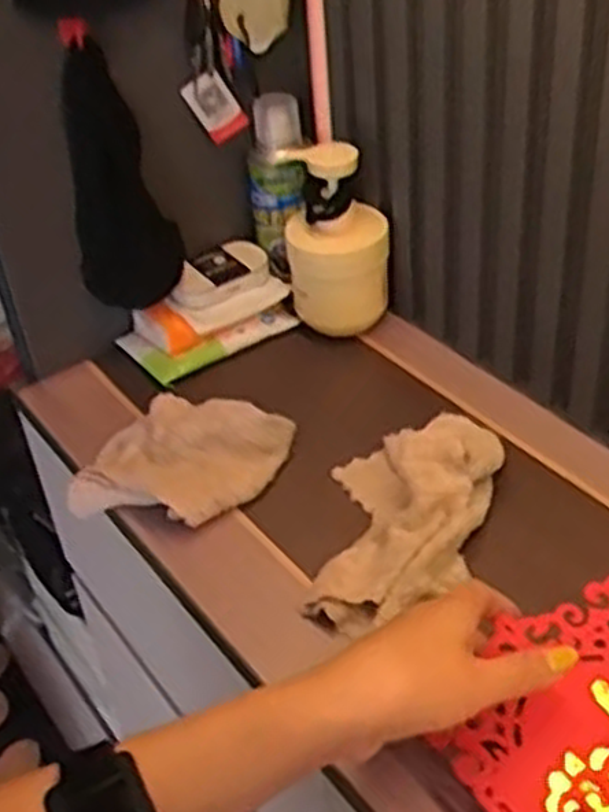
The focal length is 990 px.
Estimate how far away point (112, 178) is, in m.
0.713
